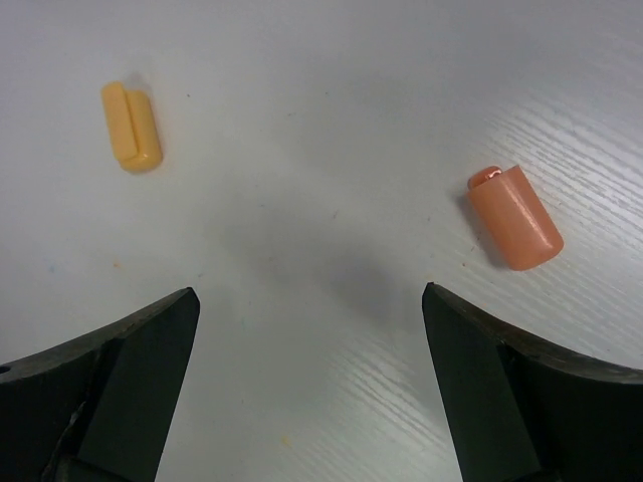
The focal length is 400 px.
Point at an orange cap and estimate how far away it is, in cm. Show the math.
Pixel: (514, 217)
Edges: (484, 170), (541, 264)
Size in the image = √((541 − 484)² + (264 − 170)²) = 110 px
Actual size ≈ 4.6 cm
Depth = focal length × actual size ÷ size in the image = 400 × 4.6 ÷ 110 = 16.7 cm
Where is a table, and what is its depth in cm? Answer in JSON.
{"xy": [322, 121], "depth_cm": 19.1}
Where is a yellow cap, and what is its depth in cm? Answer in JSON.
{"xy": [134, 125], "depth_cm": 20.4}
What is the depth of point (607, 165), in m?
0.161
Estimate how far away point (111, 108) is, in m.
0.202
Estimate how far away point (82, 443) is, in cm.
7.9
